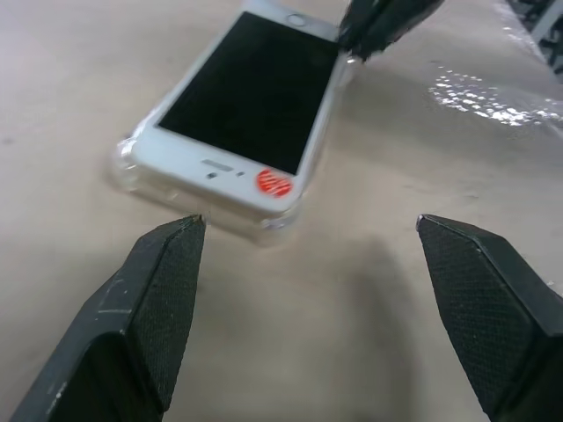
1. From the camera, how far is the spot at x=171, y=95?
12.4 cm from the camera.
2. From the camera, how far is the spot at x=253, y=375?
8.3 cm from the camera.
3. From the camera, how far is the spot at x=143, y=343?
6.1 cm from the camera.
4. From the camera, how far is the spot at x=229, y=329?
8.9 cm from the camera.
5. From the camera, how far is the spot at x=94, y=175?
11.1 cm from the camera.
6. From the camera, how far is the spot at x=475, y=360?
7.2 cm from the camera.
